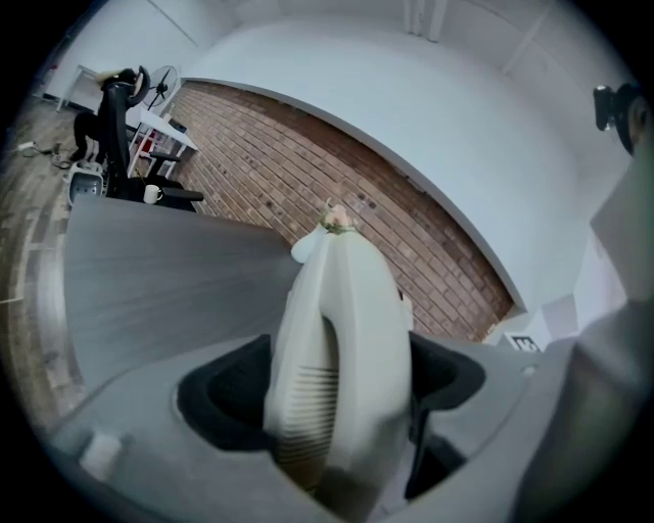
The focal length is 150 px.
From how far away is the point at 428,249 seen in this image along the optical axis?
0.74m

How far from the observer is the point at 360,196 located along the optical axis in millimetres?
793

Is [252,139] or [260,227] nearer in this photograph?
[260,227]

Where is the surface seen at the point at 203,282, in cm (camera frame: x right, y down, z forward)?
(-26.3, 4.6, 26.3)

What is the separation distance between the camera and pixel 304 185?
845mm

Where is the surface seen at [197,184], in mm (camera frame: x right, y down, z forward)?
(-1170, -665, 1013)

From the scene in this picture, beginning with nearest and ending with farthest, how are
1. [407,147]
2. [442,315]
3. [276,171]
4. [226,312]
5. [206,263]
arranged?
[226,312] < [206,263] < [407,147] < [442,315] < [276,171]

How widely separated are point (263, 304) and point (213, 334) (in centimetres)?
15.3

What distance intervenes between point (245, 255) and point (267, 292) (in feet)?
0.51

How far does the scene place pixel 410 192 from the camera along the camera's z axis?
73.9 centimetres

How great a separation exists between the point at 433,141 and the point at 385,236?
1.813ft

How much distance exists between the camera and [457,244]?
0.71m

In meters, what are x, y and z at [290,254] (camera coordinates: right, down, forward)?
(-0.208, -0.027, 0.764)

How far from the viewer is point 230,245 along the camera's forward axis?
0.43 metres

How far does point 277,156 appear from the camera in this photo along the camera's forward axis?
0.86 m

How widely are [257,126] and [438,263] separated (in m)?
1.55

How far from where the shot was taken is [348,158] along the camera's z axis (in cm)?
78.6

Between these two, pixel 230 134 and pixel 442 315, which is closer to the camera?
pixel 442 315

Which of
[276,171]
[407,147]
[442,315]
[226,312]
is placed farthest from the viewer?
[276,171]

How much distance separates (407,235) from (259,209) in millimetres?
896

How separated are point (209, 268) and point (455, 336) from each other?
47.56 inches

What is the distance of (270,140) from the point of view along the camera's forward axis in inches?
34.11

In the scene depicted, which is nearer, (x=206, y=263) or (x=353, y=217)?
(x=206, y=263)
